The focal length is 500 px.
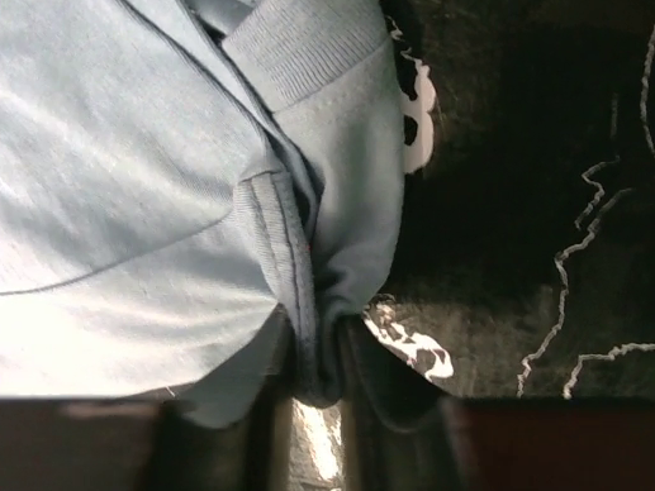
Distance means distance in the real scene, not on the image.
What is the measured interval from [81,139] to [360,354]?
0.118 m

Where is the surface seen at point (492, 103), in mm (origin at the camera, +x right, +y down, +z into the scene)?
(36, -31, 109)

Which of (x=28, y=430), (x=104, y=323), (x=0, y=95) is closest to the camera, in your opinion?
(x=28, y=430)

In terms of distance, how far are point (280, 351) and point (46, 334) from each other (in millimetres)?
157

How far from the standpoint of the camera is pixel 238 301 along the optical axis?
0.524 feet

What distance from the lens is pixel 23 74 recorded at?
15.4 centimetres

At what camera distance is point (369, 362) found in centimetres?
9.6

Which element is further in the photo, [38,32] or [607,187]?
[38,32]

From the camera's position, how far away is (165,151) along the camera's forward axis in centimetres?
14.7

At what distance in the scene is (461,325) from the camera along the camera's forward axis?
0.142 metres

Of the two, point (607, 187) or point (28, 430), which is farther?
point (607, 187)

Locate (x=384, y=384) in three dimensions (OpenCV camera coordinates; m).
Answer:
(0.010, 0.024, 0.086)

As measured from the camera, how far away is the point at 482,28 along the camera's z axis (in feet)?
0.338

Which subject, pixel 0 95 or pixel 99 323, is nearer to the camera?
pixel 0 95

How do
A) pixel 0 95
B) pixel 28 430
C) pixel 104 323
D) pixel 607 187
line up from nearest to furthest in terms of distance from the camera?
1. pixel 28 430
2. pixel 607 187
3. pixel 0 95
4. pixel 104 323

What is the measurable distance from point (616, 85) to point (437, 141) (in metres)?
0.038

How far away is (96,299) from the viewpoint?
0.186m

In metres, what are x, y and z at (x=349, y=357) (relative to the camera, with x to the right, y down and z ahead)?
(0.004, 0.023, 0.102)

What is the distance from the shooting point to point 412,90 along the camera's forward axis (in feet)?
0.379

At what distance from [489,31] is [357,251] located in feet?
0.197

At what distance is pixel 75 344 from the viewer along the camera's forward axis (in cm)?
20.7

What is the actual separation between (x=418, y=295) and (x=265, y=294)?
46 mm

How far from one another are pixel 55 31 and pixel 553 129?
13.6 centimetres
